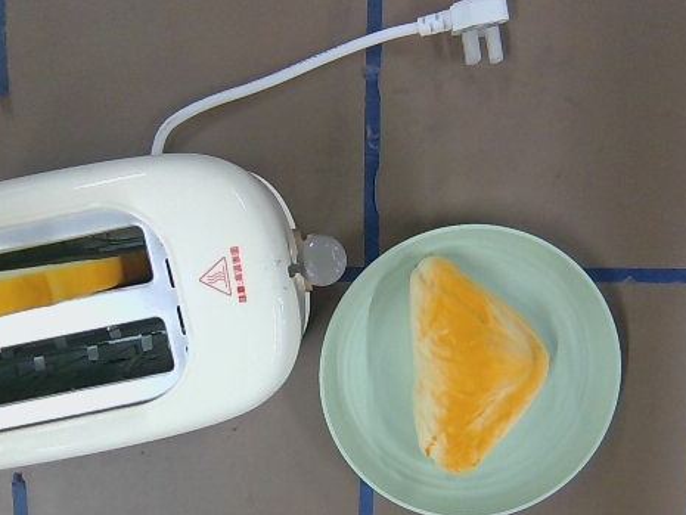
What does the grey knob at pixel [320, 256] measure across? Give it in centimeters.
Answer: 2.2 cm
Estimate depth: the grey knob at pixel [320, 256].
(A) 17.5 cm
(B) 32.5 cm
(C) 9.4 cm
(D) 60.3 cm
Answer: (B) 32.5 cm
